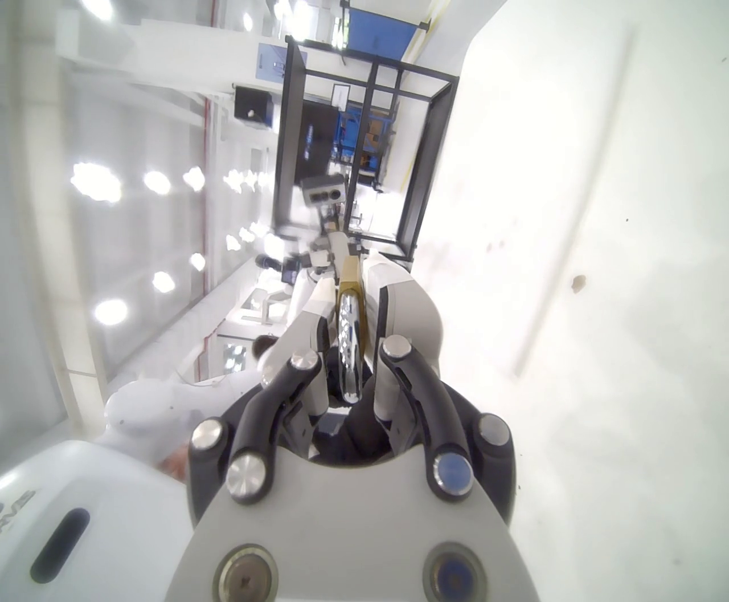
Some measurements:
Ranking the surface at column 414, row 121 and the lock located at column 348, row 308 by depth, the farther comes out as the surface at column 414, row 121.
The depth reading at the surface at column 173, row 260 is 4.18 m.
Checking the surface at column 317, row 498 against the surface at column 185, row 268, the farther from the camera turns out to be the surface at column 185, row 268.
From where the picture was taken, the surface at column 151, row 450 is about 0.38 m away.
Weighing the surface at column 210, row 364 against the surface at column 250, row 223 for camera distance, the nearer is the surface at column 210, row 364.
